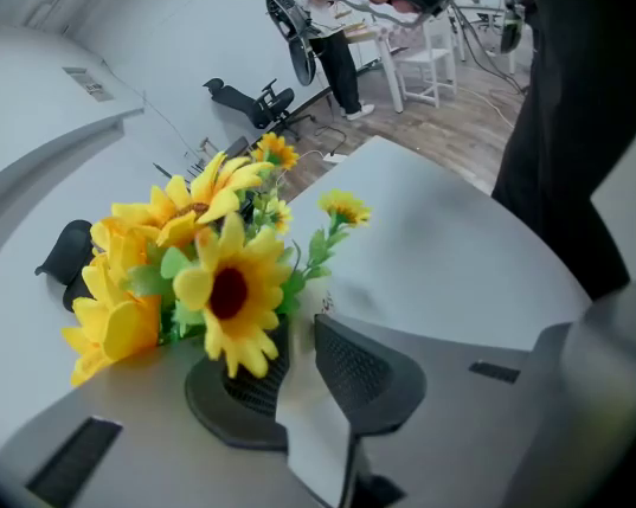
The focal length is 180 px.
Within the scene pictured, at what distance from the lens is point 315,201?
230mm

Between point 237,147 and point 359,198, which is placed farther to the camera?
point 237,147

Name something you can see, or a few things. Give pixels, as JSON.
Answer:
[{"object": "blooms", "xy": [209, 280]}]

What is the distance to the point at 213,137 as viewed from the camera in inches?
66.93

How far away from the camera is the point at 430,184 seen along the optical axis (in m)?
0.17

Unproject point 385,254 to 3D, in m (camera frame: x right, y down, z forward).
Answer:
(0.064, 0.001, 0.165)

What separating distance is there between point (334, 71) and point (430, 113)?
0.90 meters

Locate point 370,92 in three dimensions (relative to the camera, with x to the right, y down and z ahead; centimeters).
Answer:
(67.4, -188.9, 159.9)

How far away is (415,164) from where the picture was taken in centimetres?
18.1

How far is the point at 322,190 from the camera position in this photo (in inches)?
9.18

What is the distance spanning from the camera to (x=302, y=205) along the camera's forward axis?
238 millimetres

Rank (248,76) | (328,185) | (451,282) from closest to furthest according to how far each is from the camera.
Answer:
(451,282), (328,185), (248,76)

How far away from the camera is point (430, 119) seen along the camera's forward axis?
3.630ft

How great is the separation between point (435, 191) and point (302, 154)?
1679 mm

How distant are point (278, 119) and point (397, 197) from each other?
87.76 inches

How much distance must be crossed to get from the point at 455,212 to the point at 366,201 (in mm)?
93

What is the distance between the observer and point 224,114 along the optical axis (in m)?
1.57

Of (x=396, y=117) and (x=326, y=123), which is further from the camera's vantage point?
(x=326, y=123)
